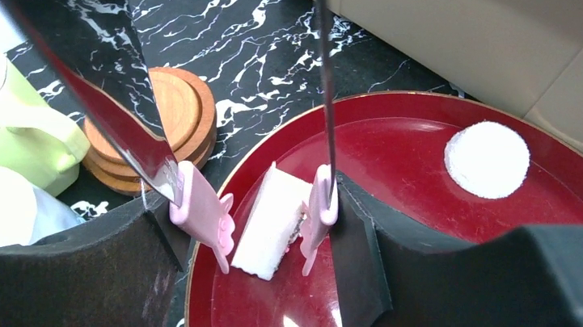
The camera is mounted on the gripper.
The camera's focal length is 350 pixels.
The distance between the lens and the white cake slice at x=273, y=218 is 23.1 centimetres.
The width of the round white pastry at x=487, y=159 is 5.7 centimetres.
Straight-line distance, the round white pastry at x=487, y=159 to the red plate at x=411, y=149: 5.5 centimetres.
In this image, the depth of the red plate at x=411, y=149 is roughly 28.7 centimetres.
